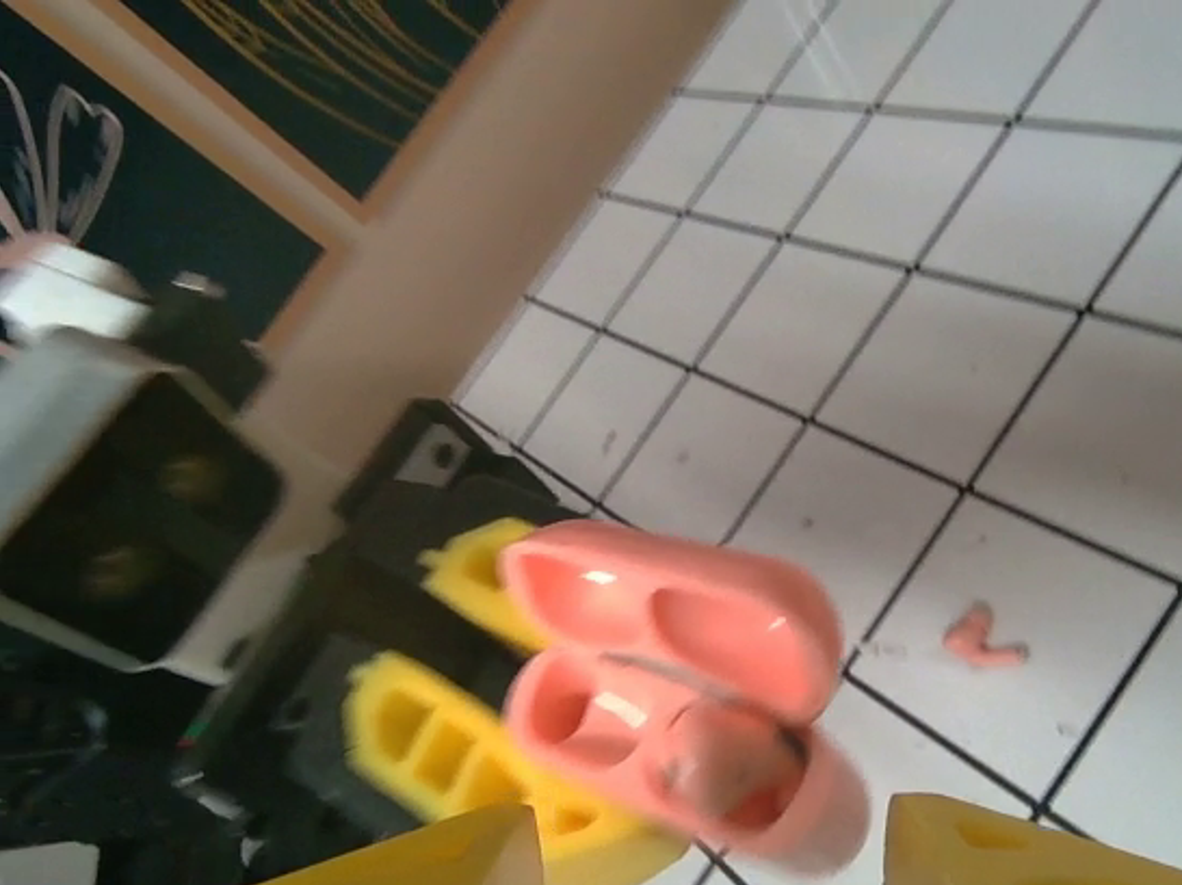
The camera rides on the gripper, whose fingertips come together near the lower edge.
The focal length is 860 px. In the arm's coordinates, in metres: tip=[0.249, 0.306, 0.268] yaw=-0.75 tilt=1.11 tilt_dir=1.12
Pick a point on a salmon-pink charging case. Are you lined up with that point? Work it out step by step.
Salmon-pink charging case: pixel (659, 626)
Going straight down, the gripper lands at: (814, 879)
Gap right in the image ~ -0.013 m
Gap up in the image ~ 0.033 m
Image right, in the arm's axes = (cos(yaw), sin(yaw)) = (cos(-0.75), sin(-0.75)) = (0.732, -0.682)
Image up, in the arm's axes = (-sin(yaw), cos(yaw)) = (0.682, 0.732)
Move = gap right * image right + gap up * image up = -0.013 * (0.732, -0.682) + 0.033 * (0.682, 0.732) = (0.013, 0.033) m
New position = tip + move = (0.249, 0.306) + (0.013, 0.033) = (0.262, 0.339) m
Distance to move = sqrt(0.013**2 + 0.033**2) = 0.035 m
Lined up (within 0.02 m)? 0.035 >= 0.02, so no
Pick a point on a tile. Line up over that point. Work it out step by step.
Tile: pixel (1135, 448)
Going straight down, the gripper lands at: (814, 879)
Gap right in the image ~ 0.057 m
Gap up in the image ~ 0.194 m
Image right, in the arm's axes = (cos(yaw), sin(yaw)) = (cos(-0.75), sin(-0.75)) = (0.732, -0.682)
Image up, in the arm's axes = (-sin(yaw), cos(yaw)) = (0.682, 0.732)
Move = gap right * image right + gap up * image up = 0.057 * (0.732, -0.682) + 0.194 * (0.682, 0.732) = (0.174, 0.103) m
New position = tip + move = (0.249, 0.306) + (0.174, 0.103) = (0.423, 0.409) m
Distance to move = sqrt(0.174**2 + 0.103**2) = 0.202 m
Lined up before the move (within 0.02 m)? 0.202 >= 0.02, so no
